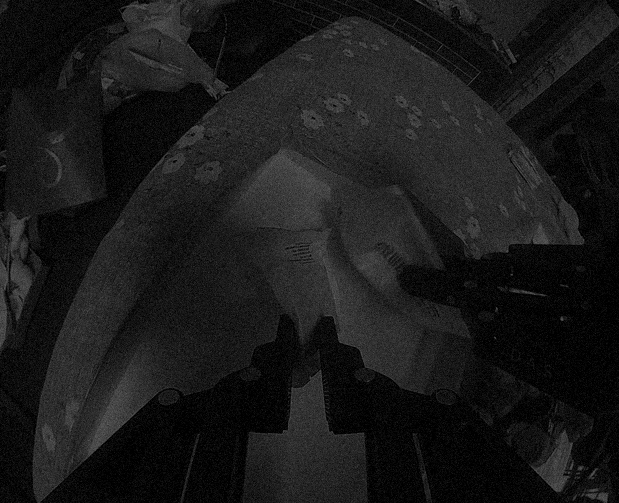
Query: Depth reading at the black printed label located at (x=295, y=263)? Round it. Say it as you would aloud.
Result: twelve centimetres
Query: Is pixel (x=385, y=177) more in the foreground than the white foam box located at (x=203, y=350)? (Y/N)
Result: N
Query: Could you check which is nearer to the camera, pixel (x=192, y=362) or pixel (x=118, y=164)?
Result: pixel (x=192, y=362)
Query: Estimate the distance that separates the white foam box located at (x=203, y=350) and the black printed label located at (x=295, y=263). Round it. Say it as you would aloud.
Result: eight centimetres
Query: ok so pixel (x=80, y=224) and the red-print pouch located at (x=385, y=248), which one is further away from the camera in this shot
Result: pixel (x=80, y=224)
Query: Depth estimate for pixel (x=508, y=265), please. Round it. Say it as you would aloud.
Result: twelve centimetres
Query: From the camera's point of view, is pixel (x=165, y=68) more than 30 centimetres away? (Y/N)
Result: Y
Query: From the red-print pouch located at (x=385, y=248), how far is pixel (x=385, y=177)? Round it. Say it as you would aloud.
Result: five centimetres
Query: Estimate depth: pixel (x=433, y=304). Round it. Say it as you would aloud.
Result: fifteen centimetres
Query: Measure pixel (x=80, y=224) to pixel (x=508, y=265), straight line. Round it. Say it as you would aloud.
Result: sixty-five centimetres
